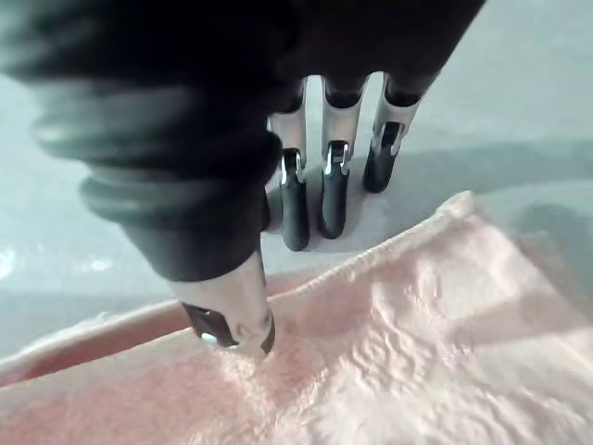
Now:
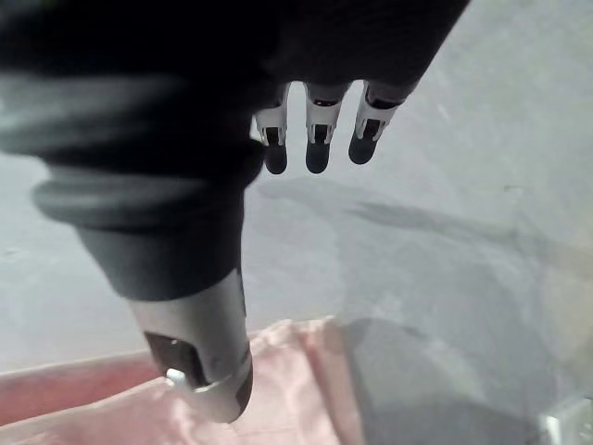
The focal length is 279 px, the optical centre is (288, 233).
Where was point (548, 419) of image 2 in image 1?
out of view
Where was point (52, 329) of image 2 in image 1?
hidden
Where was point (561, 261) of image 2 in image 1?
out of view
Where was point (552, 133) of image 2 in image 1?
out of view
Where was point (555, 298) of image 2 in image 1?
out of view
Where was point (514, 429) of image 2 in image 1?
out of view
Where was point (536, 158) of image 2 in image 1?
out of view
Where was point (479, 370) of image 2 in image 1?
out of view
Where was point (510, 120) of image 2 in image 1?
out of view
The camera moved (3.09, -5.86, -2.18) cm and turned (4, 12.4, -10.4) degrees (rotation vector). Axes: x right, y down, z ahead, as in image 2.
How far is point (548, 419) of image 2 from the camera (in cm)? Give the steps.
In image 1: out of view, so can't triangulate
Depth ≈ 25.0 cm
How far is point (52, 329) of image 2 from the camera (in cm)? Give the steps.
In image 1: hidden, so can't triangulate
Depth ≈ 13.4 cm
